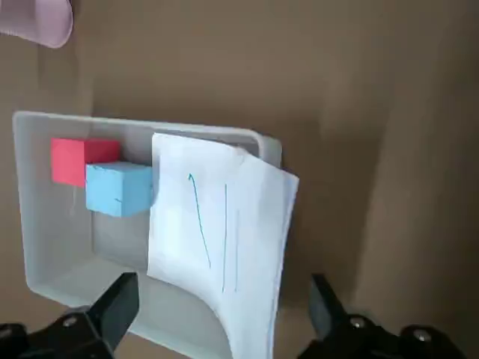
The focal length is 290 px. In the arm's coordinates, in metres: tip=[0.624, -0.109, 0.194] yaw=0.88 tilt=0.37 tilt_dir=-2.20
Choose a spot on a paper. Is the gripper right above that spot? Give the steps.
Paper: pixel (221, 209)
Where the gripper would land: (262, 239)
Offset right in the picture: about -0.097 m
Offset up in the picture: about -0.015 m (as if seen from straight overhead; perspective puts the point's pixel above the landing spot)
Picture right, in the arm's axes = (cos(yaw), sin(yaw)) = (cos(0.88), sin(0.88)) = (0.637, 0.771)
Picture up, in the arm's axes = (-sin(yaw), cos(yaw)) = (-0.771, 0.637)
Move = offset right * picture right + offset up * picture up = -0.097 * (0.637, 0.771) + (-0.015) * (-0.771, 0.637) = (-0.050, -0.084) m
Goal = tip + move = (0.624, -0.109) + (-0.050, -0.084) = (0.574, -0.193) m
Distance to move = sqrt((-0.050)^2 + (-0.084)^2) = 0.098 m
Lined up (within 0.02 m)? 0.098 >= 0.02, so no
